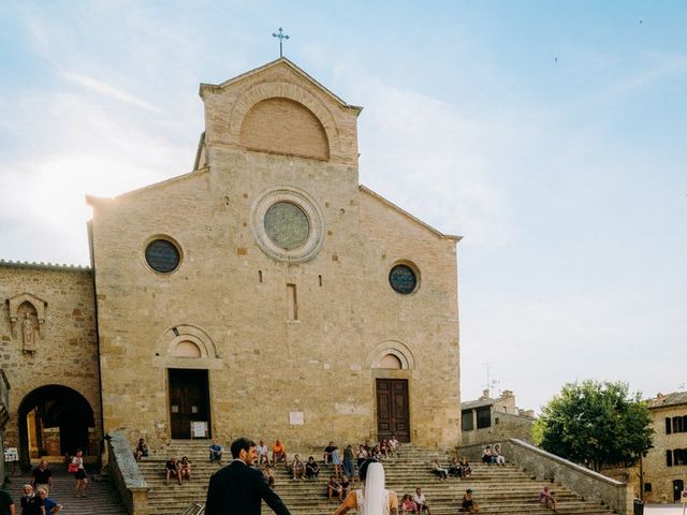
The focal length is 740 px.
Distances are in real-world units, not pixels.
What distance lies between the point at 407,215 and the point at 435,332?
503cm

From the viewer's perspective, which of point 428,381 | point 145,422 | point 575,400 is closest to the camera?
point 145,422

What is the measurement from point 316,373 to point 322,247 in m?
5.00

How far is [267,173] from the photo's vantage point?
29125 millimetres

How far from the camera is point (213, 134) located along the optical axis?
1118 inches

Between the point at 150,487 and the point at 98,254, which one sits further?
the point at 98,254

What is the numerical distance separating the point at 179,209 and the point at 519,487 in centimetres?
1564

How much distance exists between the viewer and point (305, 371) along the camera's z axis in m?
28.3

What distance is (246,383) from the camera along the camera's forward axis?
27266 mm

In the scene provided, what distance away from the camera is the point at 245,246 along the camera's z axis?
28297 mm

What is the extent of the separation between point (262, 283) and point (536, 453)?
12.1 m

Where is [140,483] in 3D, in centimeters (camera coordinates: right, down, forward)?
(-524, 582, 1917)

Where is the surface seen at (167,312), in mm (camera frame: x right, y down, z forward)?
(-6263, 1973, 26562)

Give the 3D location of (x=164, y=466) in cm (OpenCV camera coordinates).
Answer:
(-550, 643, 2292)

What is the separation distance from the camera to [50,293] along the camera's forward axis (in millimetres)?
26344

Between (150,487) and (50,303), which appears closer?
(150,487)

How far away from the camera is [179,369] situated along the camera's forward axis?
26.6 m

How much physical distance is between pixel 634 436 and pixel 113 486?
2606 cm

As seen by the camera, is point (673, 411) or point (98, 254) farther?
point (673, 411)

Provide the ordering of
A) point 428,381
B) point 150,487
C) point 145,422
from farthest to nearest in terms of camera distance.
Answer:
1. point 428,381
2. point 145,422
3. point 150,487

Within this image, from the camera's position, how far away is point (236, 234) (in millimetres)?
28203

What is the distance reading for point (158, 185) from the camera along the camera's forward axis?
2709 centimetres

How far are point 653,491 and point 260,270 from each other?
100 ft
